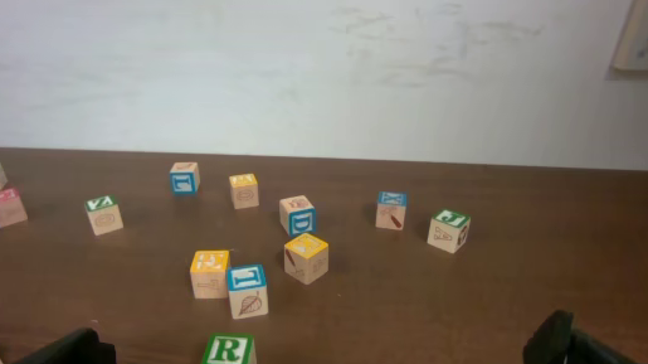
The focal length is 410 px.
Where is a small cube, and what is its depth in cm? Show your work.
Pixel: (449, 227)
Opposite edges: (443, 250), (454, 211)
Apparent size = √((454 - 443)² + (250 - 211)²) = 41 px
True size ≈ 4.1 cm
Depth = focal length × true size / apparent size = 410 × 4.1 / 41 = 41.0 cm
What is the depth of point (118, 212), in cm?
45.3
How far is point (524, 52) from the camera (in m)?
0.53
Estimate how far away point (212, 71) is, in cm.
58.1
